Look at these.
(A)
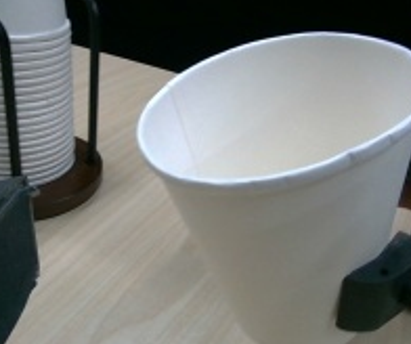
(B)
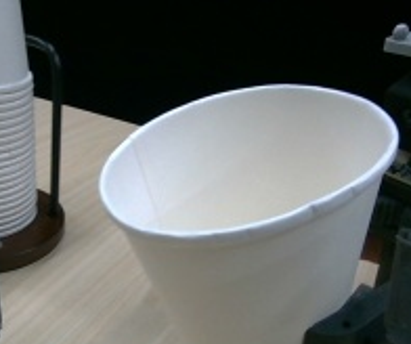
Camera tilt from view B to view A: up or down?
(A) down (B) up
(A) down

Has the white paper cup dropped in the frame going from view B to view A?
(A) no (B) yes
(A) no

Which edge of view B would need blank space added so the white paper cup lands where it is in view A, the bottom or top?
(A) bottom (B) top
(A) bottom

